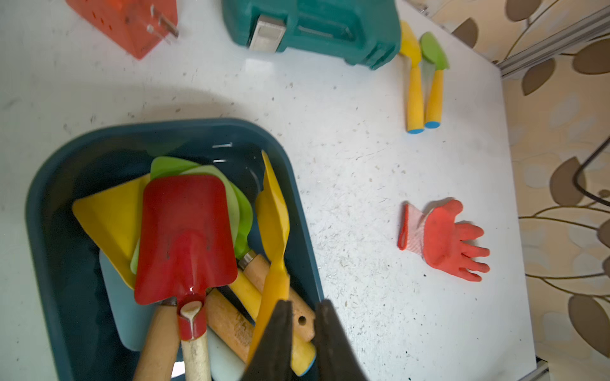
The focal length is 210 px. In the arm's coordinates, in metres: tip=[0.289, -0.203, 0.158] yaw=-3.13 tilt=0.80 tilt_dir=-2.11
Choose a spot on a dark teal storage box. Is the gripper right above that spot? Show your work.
Dark teal storage box: at (111, 155)
Going straight down, the gripper lands at: (246, 272)
Gap right in the image: about -0.103 m
Gap up in the image: about 0.084 m
Image right, in the arm's axes = (cos(yaw), sin(yaw)) = (cos(-3.13), sin(-3.13)) = (-1.000, -0.012)
Image up, in the arm's axes = (-sin(yaw), cos(yaw)) = (0.012, -1.000)
Move = gap right * image right + gap up * image up = -0.103 * (-1.000, -0.012) + 0.084 * (0.012, -1.000) = (0.104, -0.083) m
New position = tip + move = (0.289, -0.203) + (0.104, -0.083) = (0.393, -0.286) m
Distance to move = sqrt(0.104^2 + (-0.083)^2) = 0.133 m
Lined up (within 0.02 m)? 0.133 >= 0.02, so no
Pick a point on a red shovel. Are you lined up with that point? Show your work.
Red shovel: at (187, 257)
Going straight down, the gripper lands at: (246, 272)
Gap right in the image: about -0.048 m
Gap up in the image: about 0.016 m
Image right, in the arm's axes = (cos(yaw), sin(yaw)) = (cos(-3.13), sin(-3.13)) = (-1.000, -0.012)
Image up, in the arm's axes = (-sin(yaw), cos(yaw)) = (0.012, -1.000)
Move = gap right * image right + gap up * image up = -0.048 * (-1.000, -0.012) + 0.016 * (0.012, -1.000) = (0.048, -0.015) m
New position = tip + move = (0.289, -0.203) + (0.048, -0.015) = (0.337, -0.218) m
Distance to move = sqrt(0.048^2 + (-0.015)^2) = 0.050 m
Lined up (within 0.02 m)? 0.050 >= 0.02, so no
